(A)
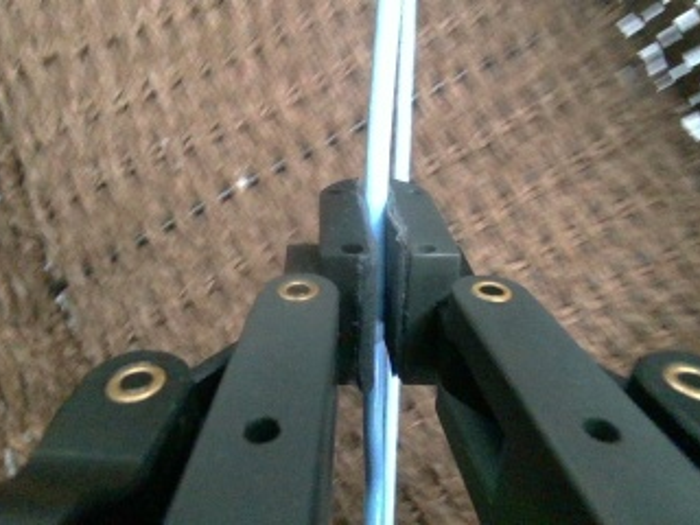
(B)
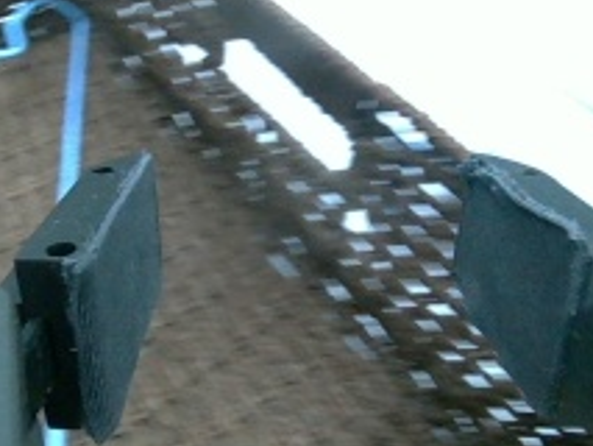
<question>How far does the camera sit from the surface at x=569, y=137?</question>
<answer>38.9 cm</answer>
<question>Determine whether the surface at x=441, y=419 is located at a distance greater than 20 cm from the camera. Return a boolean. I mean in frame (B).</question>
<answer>true</answer>
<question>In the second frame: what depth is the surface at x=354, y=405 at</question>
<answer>25.2 cm</answer>
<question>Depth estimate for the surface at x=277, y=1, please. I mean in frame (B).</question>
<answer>23.0 cm</answer>
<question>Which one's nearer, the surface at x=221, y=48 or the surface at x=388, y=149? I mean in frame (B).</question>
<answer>the surface at x=388, y=149</answer>
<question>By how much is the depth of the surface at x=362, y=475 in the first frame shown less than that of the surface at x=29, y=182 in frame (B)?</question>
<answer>12.7 cm</answer>
